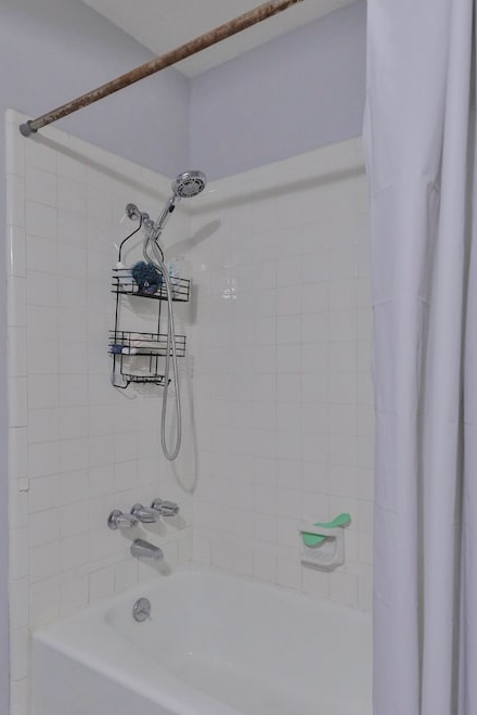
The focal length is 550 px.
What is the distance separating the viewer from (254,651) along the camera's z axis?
80.1 inches

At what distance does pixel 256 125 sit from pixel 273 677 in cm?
210

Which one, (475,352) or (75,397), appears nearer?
(475,352)

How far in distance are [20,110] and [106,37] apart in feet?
1.73

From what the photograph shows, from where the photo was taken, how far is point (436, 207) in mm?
966

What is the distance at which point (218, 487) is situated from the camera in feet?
7.46

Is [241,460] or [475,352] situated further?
[241,460]

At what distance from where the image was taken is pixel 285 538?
206cm

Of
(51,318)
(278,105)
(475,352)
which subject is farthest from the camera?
(278,105)

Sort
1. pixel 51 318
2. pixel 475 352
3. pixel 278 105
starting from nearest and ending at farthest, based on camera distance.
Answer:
pixel 475 352
pixel 51 318
pixel 278 105

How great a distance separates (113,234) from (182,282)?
335 millimetres

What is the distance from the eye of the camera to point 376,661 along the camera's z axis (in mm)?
957

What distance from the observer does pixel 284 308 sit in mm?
2093

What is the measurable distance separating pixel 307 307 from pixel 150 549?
1058mm

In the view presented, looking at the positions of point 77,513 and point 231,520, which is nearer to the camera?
point 77,513

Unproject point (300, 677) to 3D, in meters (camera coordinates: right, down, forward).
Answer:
(0.22, 1.13, 1.90)

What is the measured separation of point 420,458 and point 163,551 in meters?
1.45

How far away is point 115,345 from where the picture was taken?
6.61ft

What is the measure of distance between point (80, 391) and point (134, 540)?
0.61 m

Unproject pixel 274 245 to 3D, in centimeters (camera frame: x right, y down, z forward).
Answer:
(14, -43, 214)

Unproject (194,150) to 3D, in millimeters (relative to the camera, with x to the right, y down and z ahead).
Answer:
(-189, -897, 2450)

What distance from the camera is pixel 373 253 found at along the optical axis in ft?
3.41

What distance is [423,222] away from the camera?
0.94 metres
